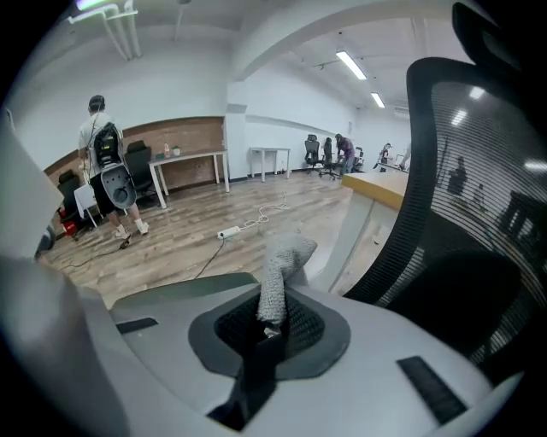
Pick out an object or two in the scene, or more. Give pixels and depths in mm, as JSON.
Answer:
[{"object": "grey cloth", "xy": [281, 267], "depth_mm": 100}]

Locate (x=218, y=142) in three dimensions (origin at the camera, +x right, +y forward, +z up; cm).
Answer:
(-119.3, 230.5, 164.2)

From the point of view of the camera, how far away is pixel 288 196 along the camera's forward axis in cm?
210.1

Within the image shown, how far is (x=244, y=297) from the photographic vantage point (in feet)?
0.255

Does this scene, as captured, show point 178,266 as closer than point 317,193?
Yes

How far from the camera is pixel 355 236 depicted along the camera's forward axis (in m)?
0.272

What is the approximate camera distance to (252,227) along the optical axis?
4.405 ft

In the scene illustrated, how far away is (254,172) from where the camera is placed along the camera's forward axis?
3.029m

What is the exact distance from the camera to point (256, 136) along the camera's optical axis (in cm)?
261.1

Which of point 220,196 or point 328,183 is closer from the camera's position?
point 220,196

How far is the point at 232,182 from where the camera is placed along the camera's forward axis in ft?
8.954

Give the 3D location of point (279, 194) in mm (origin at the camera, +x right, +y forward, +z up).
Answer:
(70, 2189, 463)

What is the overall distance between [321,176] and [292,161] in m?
0.968

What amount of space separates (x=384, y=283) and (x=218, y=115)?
3025 mm

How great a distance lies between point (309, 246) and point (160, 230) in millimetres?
1748

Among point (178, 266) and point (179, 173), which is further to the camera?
point (179, 173)

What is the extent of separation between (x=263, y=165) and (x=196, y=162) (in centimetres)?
139.3

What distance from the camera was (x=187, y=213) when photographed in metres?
1.533
